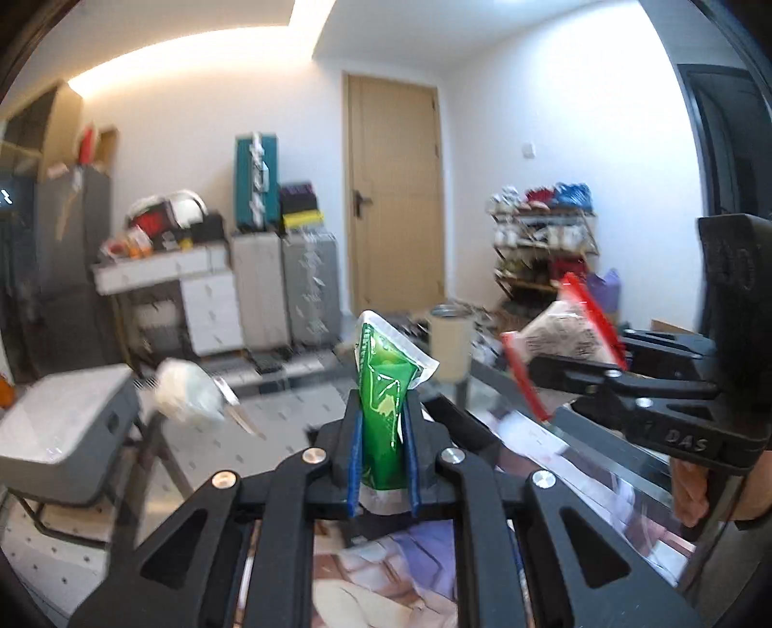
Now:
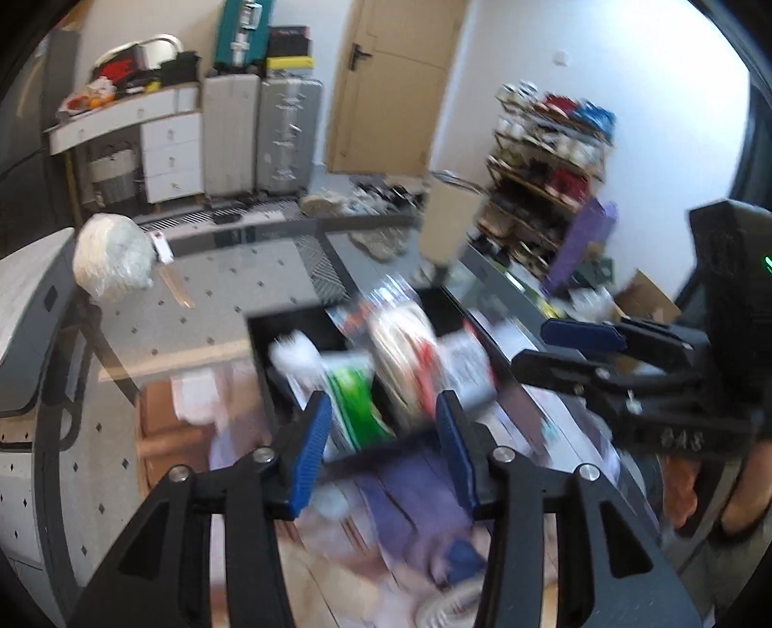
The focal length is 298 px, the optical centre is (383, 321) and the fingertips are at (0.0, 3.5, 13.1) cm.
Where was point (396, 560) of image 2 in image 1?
[426, 590]
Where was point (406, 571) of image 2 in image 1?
[434, 598]
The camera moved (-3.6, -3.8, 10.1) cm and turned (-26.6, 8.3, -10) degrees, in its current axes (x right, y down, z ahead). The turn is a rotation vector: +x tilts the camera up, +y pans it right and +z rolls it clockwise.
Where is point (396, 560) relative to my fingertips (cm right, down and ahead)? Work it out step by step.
Same point in image 1: (426, 590)
Lens distortion: too large to triangulate
Depth by eye ≈ 15.5 cm
Right of the camera ≈ 0.9 cm
Down from the camera ≈ 16.4 cm
From the fingertips = (right, down, depth) - fingertips = (0.9, 16.4, 15.5) - (0.0, 3.5, 13.1) = (0.9, 12.9, 2.4) cm
Between the fingers? no
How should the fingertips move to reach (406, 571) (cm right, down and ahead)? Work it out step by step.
Same point in image 1: (434, 598)
Lens distortion: too large to triangulate
Depth by eye ≈ 14.9 cm
Right of the camera ≈ 1.5 cm
Down from the camera ≈ 17.2 cm
From the fingertips = (right, down, depth) - fingertips = (1.5, 17.2, 14.9) - (0.0, 3.5, 13.1) = (1.5, 13.7, 1.8) cm
Between the fingers? no
